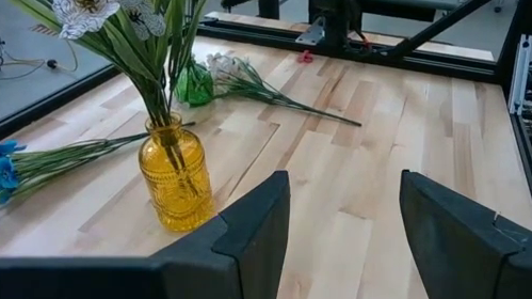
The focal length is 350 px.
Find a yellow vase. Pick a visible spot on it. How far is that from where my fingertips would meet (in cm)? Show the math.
Where the fingertips would meet: pixel (347, 186), depth ≈ 11.0 cm
Yellow vase: pixel (171, 152), depth ≈ 33.2 cm
Ahead = object depth - fingertip depth = 33.2 - 11.0 = 22.2 cm
Right of the fingertips ≈ -14.9 cm
Down from the fingertips ≈ 0.6 cm
Total distance = sqrt(ahead^2 + right^2 + down^2) = sqrt(22.2^2 + (-14.9)^2 + 0.6^2) = 26.7 cm
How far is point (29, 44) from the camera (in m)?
2.918
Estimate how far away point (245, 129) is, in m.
0.538
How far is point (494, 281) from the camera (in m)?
0.060
